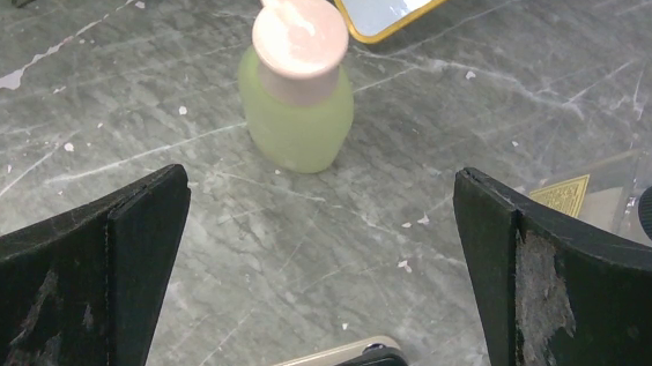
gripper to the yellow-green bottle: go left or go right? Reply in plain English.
The yellow-green bottle? left.
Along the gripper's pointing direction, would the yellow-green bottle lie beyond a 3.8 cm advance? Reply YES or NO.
YES
